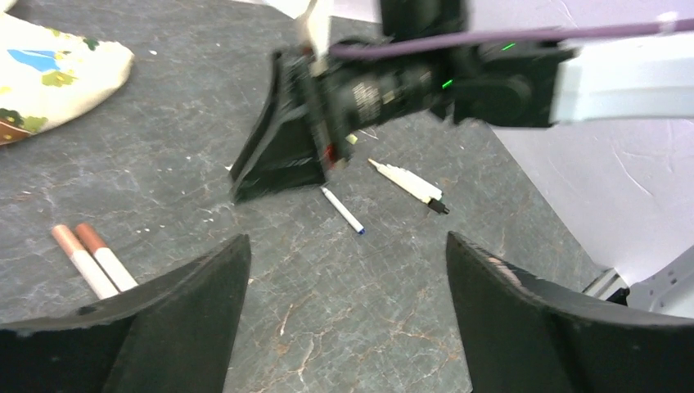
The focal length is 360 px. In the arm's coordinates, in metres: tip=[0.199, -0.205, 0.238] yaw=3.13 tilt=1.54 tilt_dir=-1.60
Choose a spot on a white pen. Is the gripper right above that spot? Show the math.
White pen: at (328, 194)
Where the gripper would land: (236, 362)
Gap right in the image ≈ 0.077 m
Gap up in the image ≈ 0.210 m
Image right, in the arm's axes = (cos(yaw), sin(yaw)) = (cos(3.13), sin(3.13)) = (-1.000, 0.012)
Image up, in the arm's axes = (-sin(yaw), cos(yaw)) = (-0.012, -1.000)
Move = gap right * image right + gap up * image up = 0.077 * (-1.000, 0.012) + 0.210 * (-0.012, -1.000) = (-0.080, -0.209) m
New position = tip + move = (0.199, -0.205) + (-0.080, -0.209) = (0.119, -0.414) m
Distance to move = sqrt((-0.080)^2 + (-0.209)^2) = 0.224 m
Lined up (within 0.02 m)? 0.224 >= 0.02, so no
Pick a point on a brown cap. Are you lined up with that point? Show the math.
Brown cap: at (90, 237)
Where the gripper would land: (236, 362)
Gap right in the image ≈ -0.146 m
Gap up in the image ≈ 0.086 m
Image right, in the arm's axes = (cos(yaw), sin(yaw)) = (cos(3.13), sin(3.13)) = (-1.000, 0.012)
Image up, in the arm's axes = (-sin(yaw), cos(yaw)) = (-0.012, -1.000)
Move = gap right * image right + gap up * image up = -0.146 * (-1.000, 0.012) + 0.086 * (-0.012, -1.000) = (0.145, -0.088) m
New position = tip + move = (0.199, -0.205) + (0.145, -0.088) = (0.344, -0.293) m
Distance to move = sqrt(0.145^2 + (-0.088)^2) = 0.170 m
Lined up (within 0.02 m)? 0.170 >= 0.02, so no
